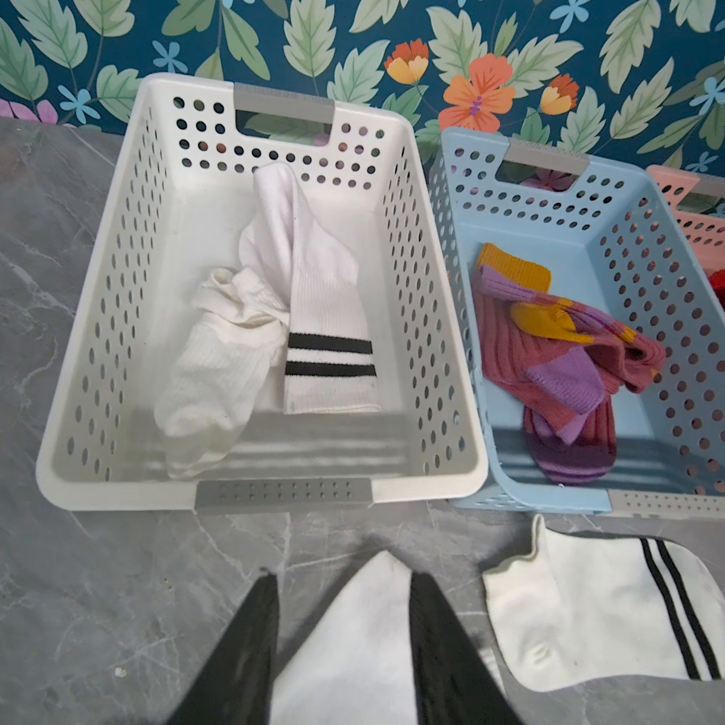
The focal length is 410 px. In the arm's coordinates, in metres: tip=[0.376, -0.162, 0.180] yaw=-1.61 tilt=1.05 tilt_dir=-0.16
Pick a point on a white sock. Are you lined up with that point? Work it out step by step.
White sock: at (354, 659)
Where the gripper would land if lowered vertically: (288, 623)
Offset right in the picture ≈ 0.036 m
Offset up in the picture ≈ -0.017 m
Picture right, in the arm's axes = (cos(yaw), sin(yaw)) = (cos(-1.61), sin(-1.61)) = (-0.039, -0.999)
Picture up, in the arm's axes = (-sin(yaw), cos(yaw)) = (0.999, -0.039)
Move = offset right × picture right + offset up × picture up = 0.036 × (-0.039, -0.999) + (-0.017) × (0.999, -0.039) = (-0.018, -0.035) m
New position = tip + move = (0.376, -0.162) + (-0.018, -0.035) = (0.358, -0.197) m
Length of the move = √((-0.018)² + (-0.035)²) = 0.039 m
Lined up (within 0.02 m)? 0.039 ≥ 0.02, so no
